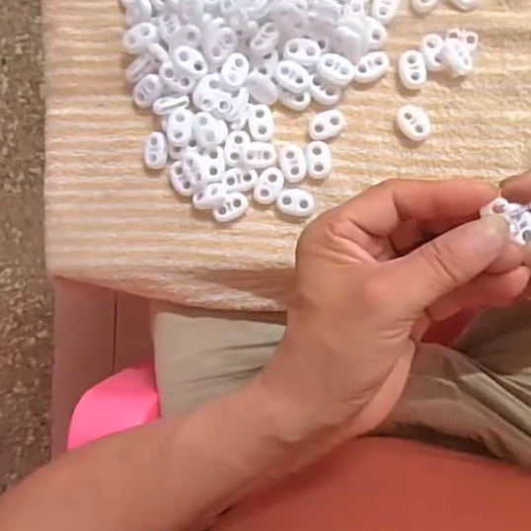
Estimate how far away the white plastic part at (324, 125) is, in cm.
33.1
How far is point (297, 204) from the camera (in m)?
0.328
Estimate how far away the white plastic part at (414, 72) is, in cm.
32.9
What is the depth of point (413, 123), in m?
0.325
